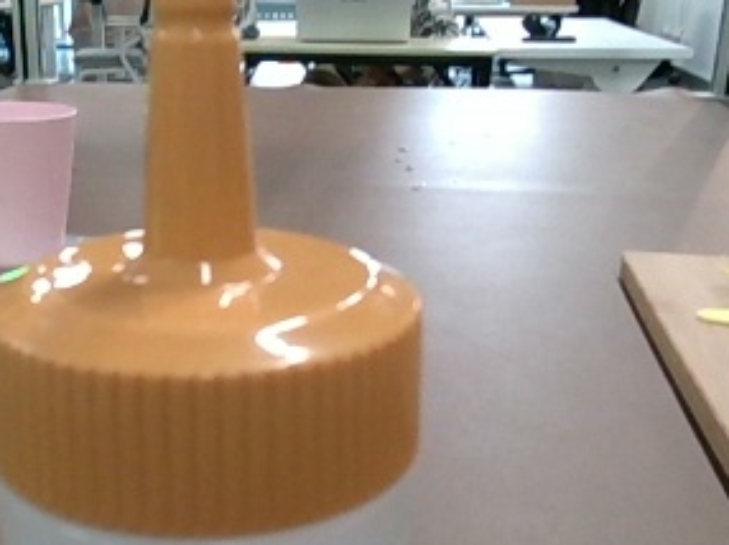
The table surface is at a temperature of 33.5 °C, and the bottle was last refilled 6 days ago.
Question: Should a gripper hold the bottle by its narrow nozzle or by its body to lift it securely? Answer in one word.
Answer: Body

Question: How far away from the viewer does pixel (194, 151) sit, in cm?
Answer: approximately 9.1 cm

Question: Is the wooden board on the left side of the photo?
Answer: No, it's on the right.

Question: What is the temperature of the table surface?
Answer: The table surface is at 33.5 °C.

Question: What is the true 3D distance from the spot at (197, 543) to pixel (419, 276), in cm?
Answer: approximately 59.8 cm

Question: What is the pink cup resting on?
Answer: The pink cup is resting on the brown table.

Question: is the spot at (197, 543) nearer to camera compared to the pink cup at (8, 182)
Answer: yes

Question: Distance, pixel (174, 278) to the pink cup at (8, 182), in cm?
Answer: approximately 44.9 cm

